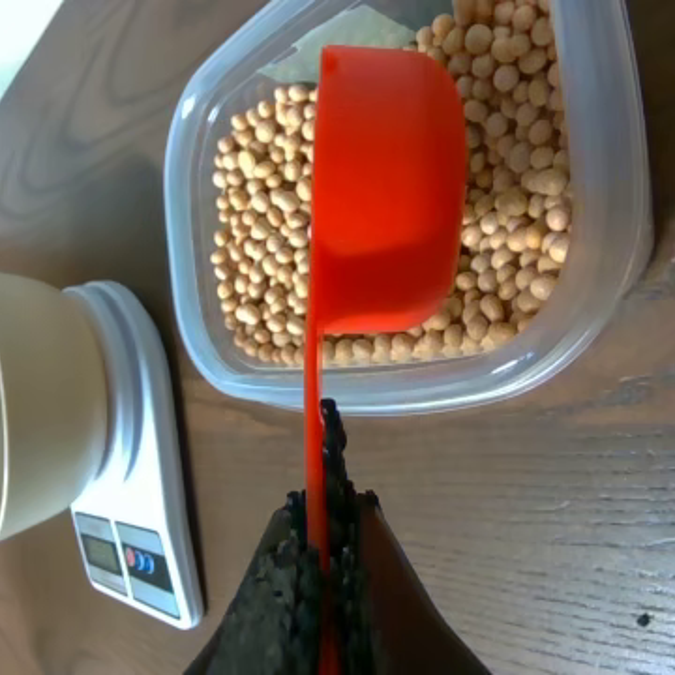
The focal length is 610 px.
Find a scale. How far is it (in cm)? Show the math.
Location: (130, 507)
Edge pixels: (96, 281), (144, 611)
Size in pixels = √((144 − 96)² + (611 − 281)²) = 333 px
True size ≈ 22.0 cm
Distance = focal length × true size ÷ size in pixels = 610 × 22.0 ÷ 333 = 40.3 cm
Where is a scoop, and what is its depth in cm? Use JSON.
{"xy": [387, 180], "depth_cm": 11.0}
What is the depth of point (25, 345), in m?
0.317
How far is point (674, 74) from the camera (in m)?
0.164
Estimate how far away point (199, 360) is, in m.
0.215
